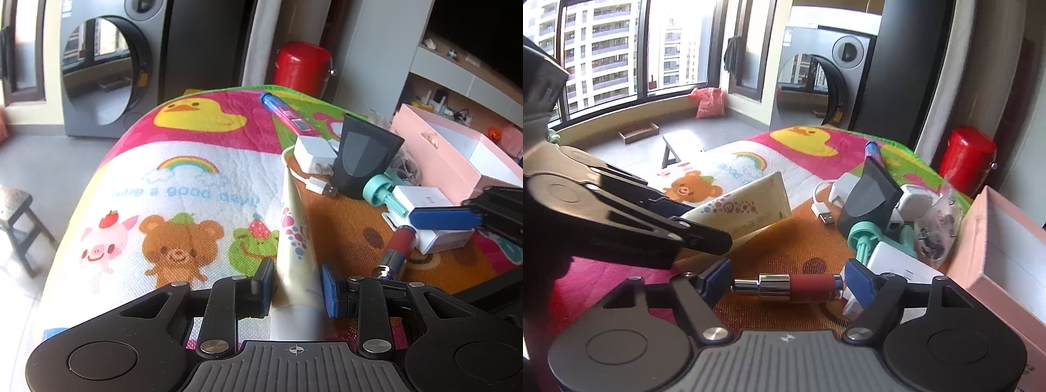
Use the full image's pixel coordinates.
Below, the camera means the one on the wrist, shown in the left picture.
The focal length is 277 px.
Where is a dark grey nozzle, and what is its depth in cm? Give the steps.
Position in the image: (362, 156)
Endpoints: (345, 195), (375, 125)
Apparent span = sqrt((375 - 345)^2 + (195 - 125)^2) = 76 px
Actual span: about 7.3 cm
Depth = focal length * actual span / apparent span = 277 * 7.3 / 76 = 26.6 cm
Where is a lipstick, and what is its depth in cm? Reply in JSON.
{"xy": [399, 244], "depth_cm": 19.5}
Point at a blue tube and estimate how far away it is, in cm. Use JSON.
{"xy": [283, 109], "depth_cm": 36.7}
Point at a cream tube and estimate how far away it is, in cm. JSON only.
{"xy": [296, 236], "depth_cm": 15.2}
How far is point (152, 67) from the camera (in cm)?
100.3
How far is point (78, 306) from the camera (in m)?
0.115
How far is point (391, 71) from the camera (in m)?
1.603
